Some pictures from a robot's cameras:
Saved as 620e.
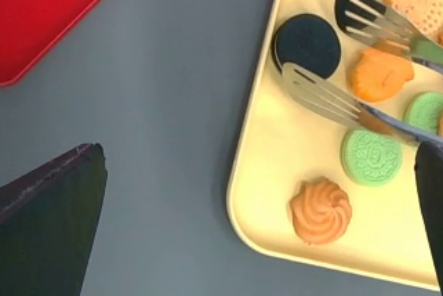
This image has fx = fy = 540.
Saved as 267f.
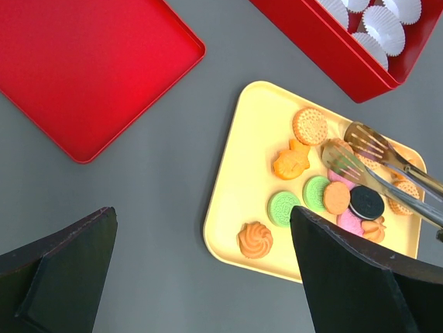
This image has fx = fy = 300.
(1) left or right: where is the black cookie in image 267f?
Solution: Right.
